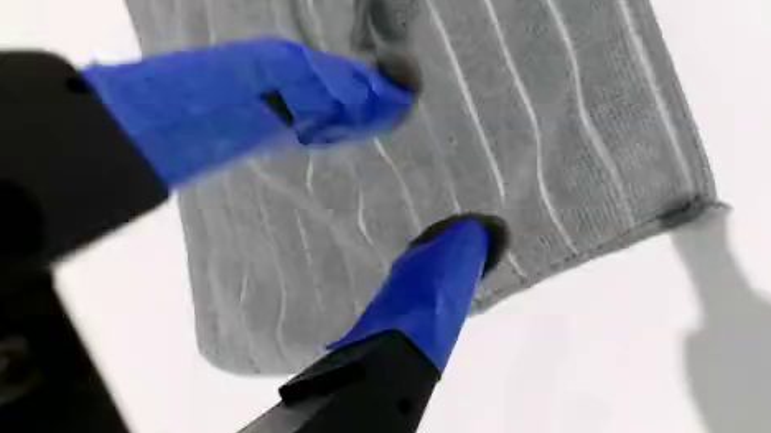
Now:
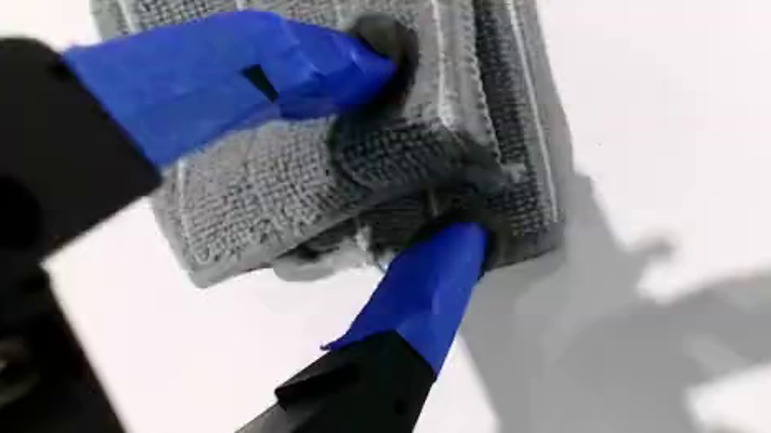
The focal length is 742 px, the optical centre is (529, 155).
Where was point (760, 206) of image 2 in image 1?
[540, 327]
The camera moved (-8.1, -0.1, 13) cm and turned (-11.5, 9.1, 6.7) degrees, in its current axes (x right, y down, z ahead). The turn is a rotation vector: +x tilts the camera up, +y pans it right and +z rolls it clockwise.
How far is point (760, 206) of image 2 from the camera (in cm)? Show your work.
Match in image 1: (540, 327)
Lens distortion: small
Corrected for the turn = (540, 327) rotated by (11.5, -9.1, -6.7) degrees = (434, 180)
Shift in x = 434 - 760 = -326 px
Pixels from centre = 434 - 529 = -95 px
Depth = (focal length × move right - pixels from centre × move ahead) / shift = (742 × (-8.1) - (-95) × 13) / (-326) = (-6010.2 - (-1235)) / (-326) = -4775.2 / (-326) = 14.6 cm
